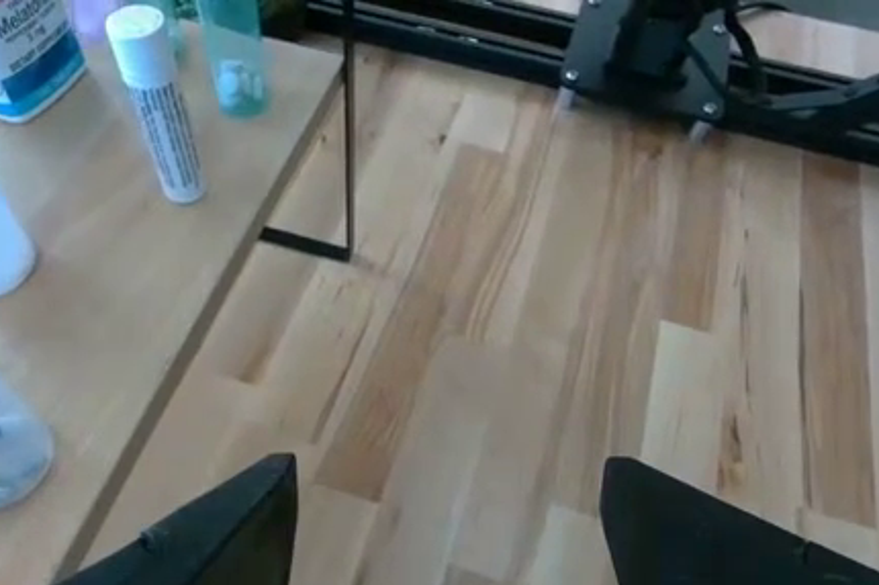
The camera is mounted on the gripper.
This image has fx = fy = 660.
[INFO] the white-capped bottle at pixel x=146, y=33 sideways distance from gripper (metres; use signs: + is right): -0.092
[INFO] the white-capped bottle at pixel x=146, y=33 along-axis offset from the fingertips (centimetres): 13.4
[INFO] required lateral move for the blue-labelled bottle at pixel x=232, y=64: left
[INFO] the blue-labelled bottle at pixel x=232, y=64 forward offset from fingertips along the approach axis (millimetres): 209
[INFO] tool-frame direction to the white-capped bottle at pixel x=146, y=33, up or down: up
